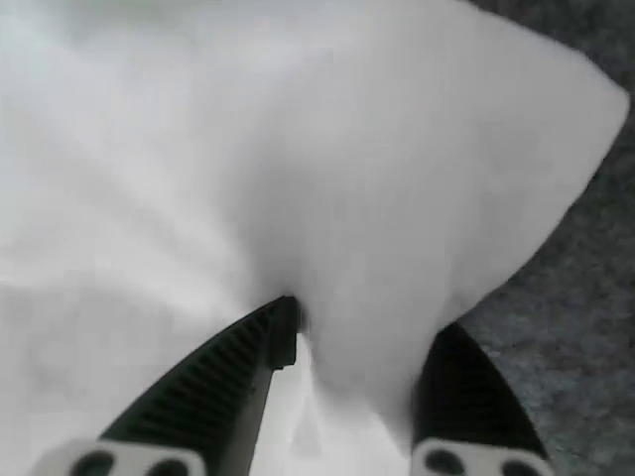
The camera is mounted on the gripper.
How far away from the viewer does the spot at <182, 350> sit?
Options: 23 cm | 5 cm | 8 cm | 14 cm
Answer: 14 cm
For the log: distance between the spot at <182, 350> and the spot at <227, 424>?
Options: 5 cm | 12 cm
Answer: 5 cm
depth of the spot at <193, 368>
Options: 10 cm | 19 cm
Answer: 10 cm
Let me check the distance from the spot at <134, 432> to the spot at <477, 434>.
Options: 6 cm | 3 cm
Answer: 6 cm
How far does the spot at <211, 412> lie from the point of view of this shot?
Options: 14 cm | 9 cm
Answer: 9 cm
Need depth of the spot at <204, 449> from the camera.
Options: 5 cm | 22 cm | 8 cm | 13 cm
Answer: 8 cm
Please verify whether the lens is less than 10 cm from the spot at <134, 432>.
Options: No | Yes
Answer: Yes
